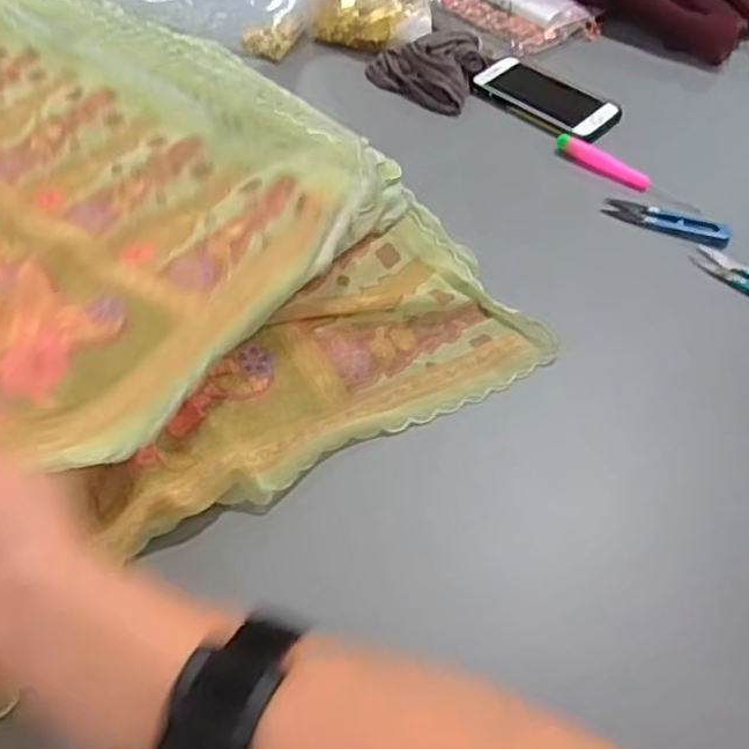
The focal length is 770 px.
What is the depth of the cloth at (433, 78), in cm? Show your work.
Edges: (371, 58), (466, 101)
Physical size across the line of sight ≈ 10.1 cm
Size in the image = √((466 - 371)² + (101 - 58)²) = 104 px
Distance = focal length · physical size / size in the image = 770 · 10.1 / 104 = 74.8 cm
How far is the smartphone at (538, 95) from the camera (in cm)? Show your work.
Edges: (481, 71), (610, 130)
Physical size across the line of sight ≈ 13.5 cm
Size in the image = √((610 - 481)² + (130 - 71)²) = 142 px
Distance = focal length · physical size / size in the image = 770 · 13.5 / 142 = 73.2 cm
